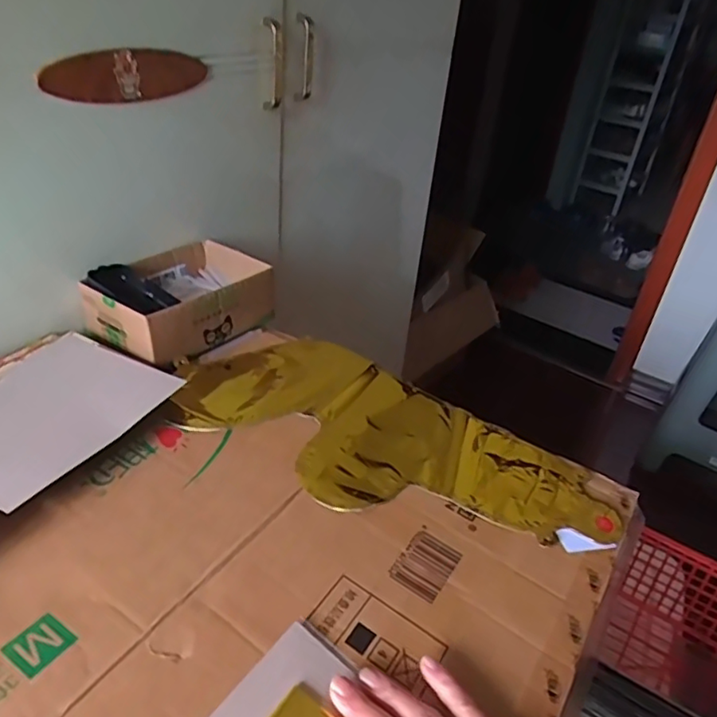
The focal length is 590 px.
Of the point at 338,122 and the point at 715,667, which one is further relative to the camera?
the point at 338,122

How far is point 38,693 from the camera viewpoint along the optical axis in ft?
1.162

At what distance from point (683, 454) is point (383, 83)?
1.462 m

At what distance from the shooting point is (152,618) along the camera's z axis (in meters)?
0.399

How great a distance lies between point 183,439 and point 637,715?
55.0 cm

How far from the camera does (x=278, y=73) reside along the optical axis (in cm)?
76.8

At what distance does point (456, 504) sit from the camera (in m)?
0.521

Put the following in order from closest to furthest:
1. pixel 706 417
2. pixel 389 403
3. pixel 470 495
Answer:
pixel 470 495 → pixel 389 403 → pixel 706 417

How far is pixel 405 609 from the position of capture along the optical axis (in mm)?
433

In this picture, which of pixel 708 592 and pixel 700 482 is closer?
pixel 708 592

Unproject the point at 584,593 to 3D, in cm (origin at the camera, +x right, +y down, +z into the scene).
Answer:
(18.0, 18.7, 47.0)

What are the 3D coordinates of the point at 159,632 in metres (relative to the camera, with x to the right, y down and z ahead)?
(-0.132, 0.182, 0.392)

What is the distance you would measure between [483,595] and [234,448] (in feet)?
0.820

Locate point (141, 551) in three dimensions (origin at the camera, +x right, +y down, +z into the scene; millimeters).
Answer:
(-164, 146, 446)

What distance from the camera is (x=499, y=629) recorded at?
43.3 cm

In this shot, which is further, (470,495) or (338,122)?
(338,122)

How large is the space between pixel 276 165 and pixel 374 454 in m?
0.492

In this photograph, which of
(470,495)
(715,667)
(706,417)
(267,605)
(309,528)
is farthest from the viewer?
(706,417)

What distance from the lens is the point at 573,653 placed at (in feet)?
1.399

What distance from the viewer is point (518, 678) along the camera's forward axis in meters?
0.406

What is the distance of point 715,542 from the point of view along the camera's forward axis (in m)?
1.898

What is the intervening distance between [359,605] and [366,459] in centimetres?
14.4

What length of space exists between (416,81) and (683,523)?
1.606 metres
